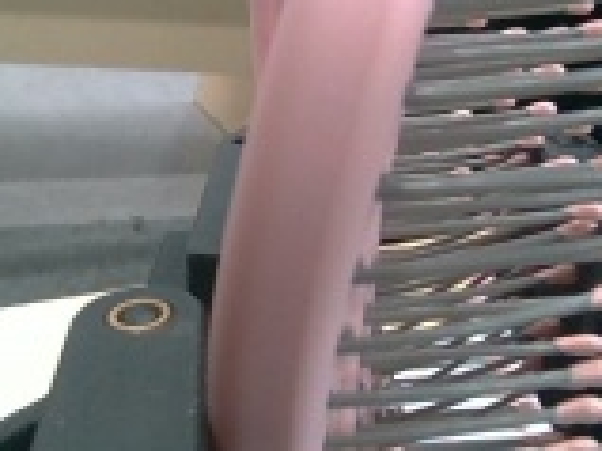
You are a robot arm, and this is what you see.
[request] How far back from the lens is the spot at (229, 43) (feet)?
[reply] 5.6 feet.
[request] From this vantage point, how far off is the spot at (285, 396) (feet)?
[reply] 0.2 feet.
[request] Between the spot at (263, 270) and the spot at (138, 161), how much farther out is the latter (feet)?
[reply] 6.4 feet.
